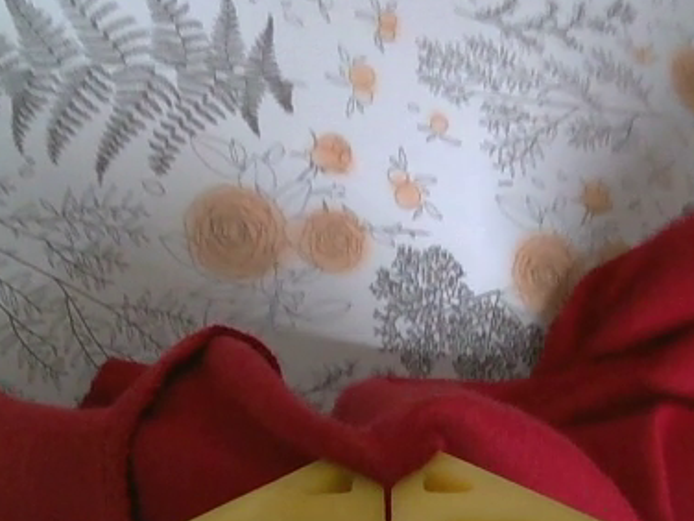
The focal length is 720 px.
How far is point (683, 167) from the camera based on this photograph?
0.382 m

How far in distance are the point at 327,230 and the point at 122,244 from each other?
82 mm

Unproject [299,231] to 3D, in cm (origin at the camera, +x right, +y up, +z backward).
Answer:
(-1.9, 1.2, -30.0)

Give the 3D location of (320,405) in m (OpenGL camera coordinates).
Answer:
(-0.010, -0.056, -0.285)

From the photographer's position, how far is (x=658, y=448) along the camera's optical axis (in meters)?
0.234

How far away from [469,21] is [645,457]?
0.230m

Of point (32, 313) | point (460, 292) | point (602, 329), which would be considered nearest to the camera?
point (32, 313)

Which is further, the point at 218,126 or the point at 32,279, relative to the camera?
the point at 218,126

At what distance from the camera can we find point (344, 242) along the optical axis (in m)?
0.306

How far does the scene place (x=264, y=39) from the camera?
0.320m

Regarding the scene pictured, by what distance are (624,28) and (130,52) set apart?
0.273m

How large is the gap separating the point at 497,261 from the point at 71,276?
0.590 ft

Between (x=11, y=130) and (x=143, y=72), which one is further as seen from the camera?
(x=143, y=72)

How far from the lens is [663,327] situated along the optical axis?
27.1 centimetres

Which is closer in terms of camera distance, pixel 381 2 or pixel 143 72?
pixel 143 72

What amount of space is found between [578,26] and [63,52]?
0.872ft

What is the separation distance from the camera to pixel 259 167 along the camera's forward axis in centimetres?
30.2

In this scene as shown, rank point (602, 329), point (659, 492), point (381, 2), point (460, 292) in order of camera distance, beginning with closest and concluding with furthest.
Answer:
point (659, 492)
point (602, 329)
point (460, 292)
point (381, 2)

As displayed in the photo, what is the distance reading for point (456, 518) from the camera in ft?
0.238

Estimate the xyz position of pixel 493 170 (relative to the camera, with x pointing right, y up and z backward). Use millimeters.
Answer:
(70, 43, -340)

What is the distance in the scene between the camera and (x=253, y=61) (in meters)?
0.316

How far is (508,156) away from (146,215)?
17.2cm

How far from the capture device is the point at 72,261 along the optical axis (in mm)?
268
